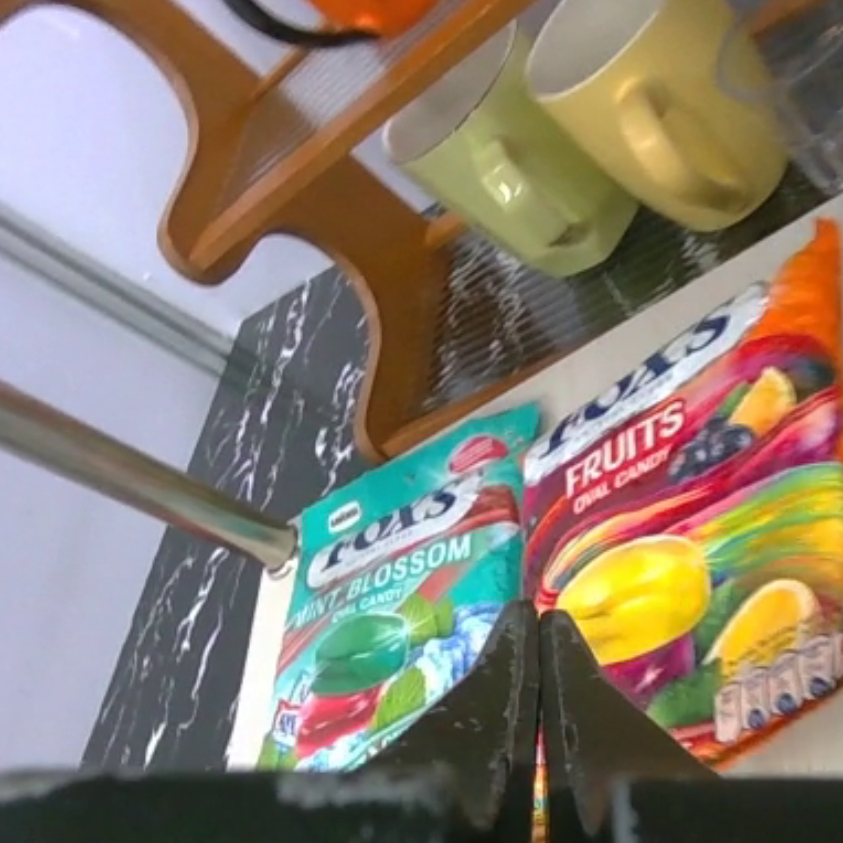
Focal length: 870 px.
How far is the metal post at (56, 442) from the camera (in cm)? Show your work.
Real size ≈ 2.4 cm
Edges: (44, 468), (70, 414)
Size in the image = √((70 - 44)² + (468 - 414)²) = 60 px
Distance = focal length · real size / size in the image = 870 · 2.4 / 60 = 34.8 cm
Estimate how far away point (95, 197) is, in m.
0.689
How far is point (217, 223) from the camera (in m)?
0.420
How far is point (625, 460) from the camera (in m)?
0.232
